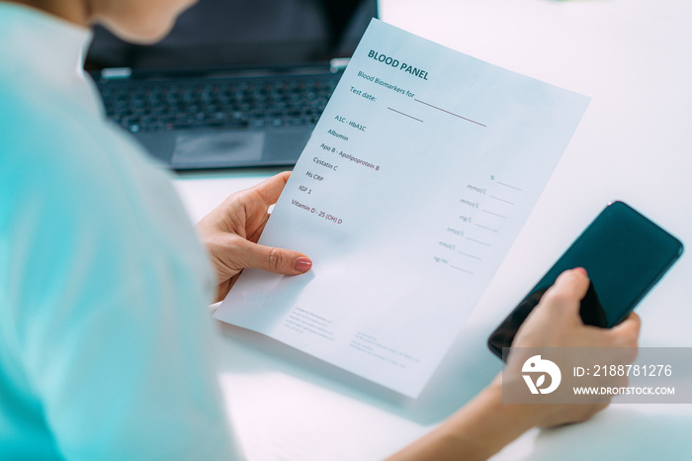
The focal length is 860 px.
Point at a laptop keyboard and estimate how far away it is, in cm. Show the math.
Pixel: (217, 103)
Endpoints: (105, 107), (330, 95)
Apparent span = sqrt((330 - 105)**2 + (107 - 95)**2) = 225 px
Real span ~ 24.1 cm
Distance from the camera = focal length * real span / apparent span = 860 * 24.1 / 225 = 92.1 cm
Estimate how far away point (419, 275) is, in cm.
69.0
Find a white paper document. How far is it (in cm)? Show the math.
Pixel: (404, 207)
Endpoints: (309, 352), (493, 67)
Apparent span = sqrt((493 - 309)**2 + (352 - 67)**2) = 339 px
Real span ~ 28.0 cm
Distance from the camera = focal length * real span / apparent span = 860 * 28.0 / 339 = 71.0 cm
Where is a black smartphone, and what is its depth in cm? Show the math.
Pixel: (608, 267)
Endpoints: (487, 344), (665, 231)
Apparent span = sqrt((665 - 487)**2 + (344 - 231)**2) = 211 px
Real span ~ 16.3 cm
Distance from the camera = focal length * real span / apparent span = 860 * 16.3 / 211 = 66.4 cm
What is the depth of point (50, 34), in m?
0.504
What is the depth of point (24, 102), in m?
0.478
